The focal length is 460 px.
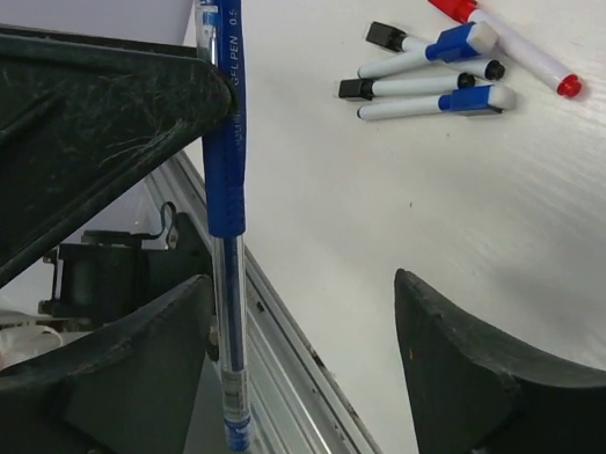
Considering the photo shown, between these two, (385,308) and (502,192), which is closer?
(502,192)

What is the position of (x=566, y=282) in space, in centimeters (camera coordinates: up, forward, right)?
(-2.3, 18.7, 11.0)

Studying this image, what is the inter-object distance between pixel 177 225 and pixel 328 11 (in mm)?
319

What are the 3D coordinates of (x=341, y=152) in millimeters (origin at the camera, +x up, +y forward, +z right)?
(53, 324, 27)

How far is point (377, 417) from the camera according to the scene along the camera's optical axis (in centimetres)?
27.5

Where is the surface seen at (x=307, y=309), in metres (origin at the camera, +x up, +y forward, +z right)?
(-0.062, 0.345, 0.004)

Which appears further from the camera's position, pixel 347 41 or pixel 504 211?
pixel 347 41

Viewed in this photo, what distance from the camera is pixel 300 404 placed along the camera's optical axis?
1.132 ft

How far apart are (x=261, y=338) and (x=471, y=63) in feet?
0.923

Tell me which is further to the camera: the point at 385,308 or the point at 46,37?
the point at 385,308

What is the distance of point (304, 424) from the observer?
1.121 ft

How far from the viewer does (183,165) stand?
24.20 inches

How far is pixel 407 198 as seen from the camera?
267mm

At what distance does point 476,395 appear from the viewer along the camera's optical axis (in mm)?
71

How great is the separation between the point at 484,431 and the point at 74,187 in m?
0.098

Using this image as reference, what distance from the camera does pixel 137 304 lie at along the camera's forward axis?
0.447 metres

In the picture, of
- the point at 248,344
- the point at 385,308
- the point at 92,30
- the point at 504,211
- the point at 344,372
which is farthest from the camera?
the point at 92,30

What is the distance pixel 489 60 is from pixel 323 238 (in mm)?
165

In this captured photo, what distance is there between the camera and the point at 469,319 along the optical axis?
0.323 feet

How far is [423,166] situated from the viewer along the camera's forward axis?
0.258 meters

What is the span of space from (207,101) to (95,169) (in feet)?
0.100

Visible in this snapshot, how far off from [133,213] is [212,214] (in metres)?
0.690

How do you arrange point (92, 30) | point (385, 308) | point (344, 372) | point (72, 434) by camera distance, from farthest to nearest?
point (92, 30) → point (344, 372) → point (385, 308) → point (72, 434)
